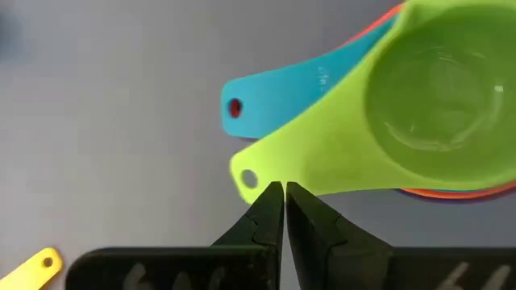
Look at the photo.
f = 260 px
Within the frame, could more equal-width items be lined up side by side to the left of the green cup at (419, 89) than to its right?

yes

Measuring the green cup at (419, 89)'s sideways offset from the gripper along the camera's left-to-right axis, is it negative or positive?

positive

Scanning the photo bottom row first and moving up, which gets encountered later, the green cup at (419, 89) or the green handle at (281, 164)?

the green cup

